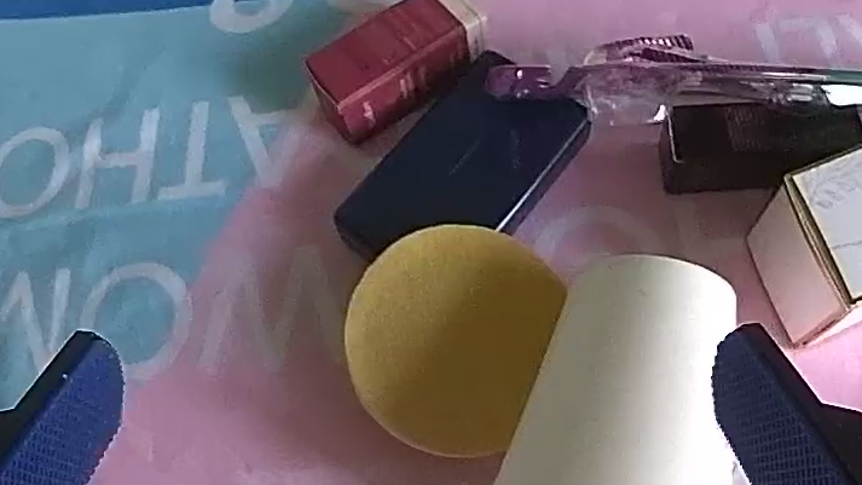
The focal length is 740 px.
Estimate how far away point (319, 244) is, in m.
0.275
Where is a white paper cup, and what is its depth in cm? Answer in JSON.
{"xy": [619, 423], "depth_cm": 17.1}
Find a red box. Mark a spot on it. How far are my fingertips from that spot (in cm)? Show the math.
Where the fingertips would meet: at (414, 337), depth ≈ 12.9 cm
Red box: at (395, 61), depth ≈ 27.6 cm
Ahead = object depth - fingertip depth = 27.6 - 12.9 = 14.7 cm
Right of the fingertips ≈ -0.6 cm
Down from the fingertips ≈ -6.3 cm
Straight-line distance = sqrt(ahead^2 + right^2 + down^2) = sqrt(14.7^2 + (-0.6)^2 + (-6.3)^2) = 16.0 cm
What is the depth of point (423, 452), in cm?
23.1
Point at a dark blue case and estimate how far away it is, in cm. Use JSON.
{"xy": [468, 169], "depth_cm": 25.9}
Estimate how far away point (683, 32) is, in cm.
30.0
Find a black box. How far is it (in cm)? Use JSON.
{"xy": [758, 145], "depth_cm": 24.1}
